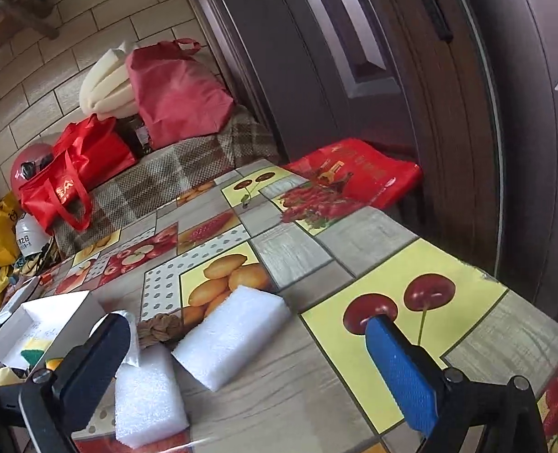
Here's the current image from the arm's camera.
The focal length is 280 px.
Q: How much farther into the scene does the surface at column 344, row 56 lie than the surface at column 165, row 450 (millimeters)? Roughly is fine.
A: About 461 millimeters further away.
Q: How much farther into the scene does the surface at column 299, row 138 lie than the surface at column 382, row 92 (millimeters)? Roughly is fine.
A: About 243 millimeters further away.
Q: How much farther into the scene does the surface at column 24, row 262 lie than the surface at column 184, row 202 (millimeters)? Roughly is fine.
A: About 118 millimeters further away.
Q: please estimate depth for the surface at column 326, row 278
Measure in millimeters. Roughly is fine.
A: About 240 millimeters from the camera.
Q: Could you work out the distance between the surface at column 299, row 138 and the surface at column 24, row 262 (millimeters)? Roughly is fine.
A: 1072 millimeters or so.
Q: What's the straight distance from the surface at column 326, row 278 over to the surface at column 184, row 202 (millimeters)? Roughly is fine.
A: That's roughly 452 millimeters.
